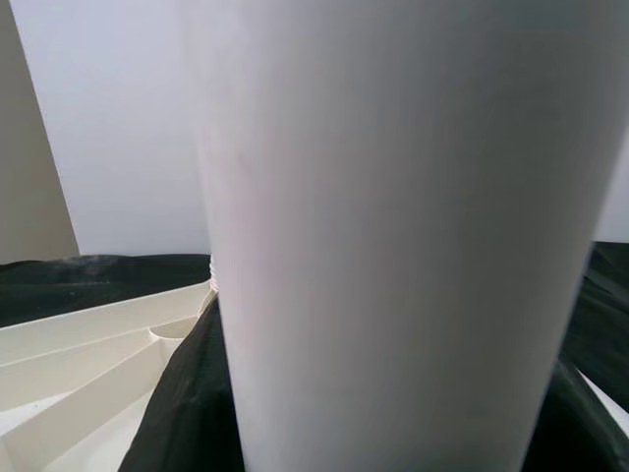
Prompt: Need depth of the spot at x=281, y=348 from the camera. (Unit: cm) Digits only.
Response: 5.3

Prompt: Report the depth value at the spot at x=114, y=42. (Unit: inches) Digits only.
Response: 16.3

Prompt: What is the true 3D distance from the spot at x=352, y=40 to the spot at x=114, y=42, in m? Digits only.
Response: 0.467

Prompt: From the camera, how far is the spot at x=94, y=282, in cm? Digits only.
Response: 47.1

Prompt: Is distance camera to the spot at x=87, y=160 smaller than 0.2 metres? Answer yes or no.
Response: No

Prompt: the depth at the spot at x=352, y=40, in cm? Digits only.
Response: 3.8

